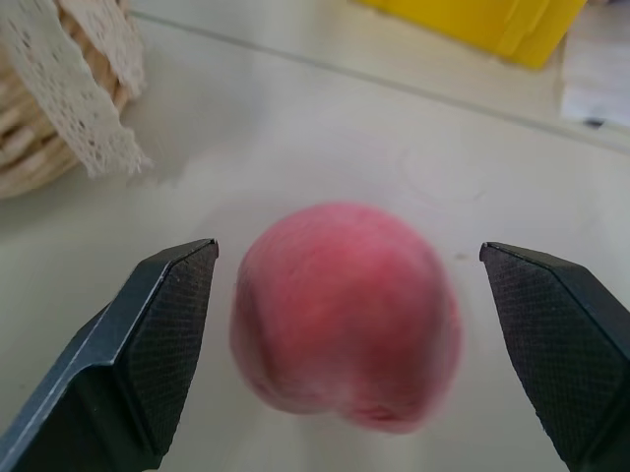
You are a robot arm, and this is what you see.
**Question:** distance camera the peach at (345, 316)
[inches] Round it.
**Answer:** 3

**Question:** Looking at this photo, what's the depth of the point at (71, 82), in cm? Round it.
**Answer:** 14

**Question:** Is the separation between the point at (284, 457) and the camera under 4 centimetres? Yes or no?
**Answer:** no

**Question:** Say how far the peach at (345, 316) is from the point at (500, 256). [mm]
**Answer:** 40

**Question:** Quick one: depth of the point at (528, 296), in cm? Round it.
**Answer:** 8

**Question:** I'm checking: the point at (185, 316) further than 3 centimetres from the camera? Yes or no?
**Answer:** yes

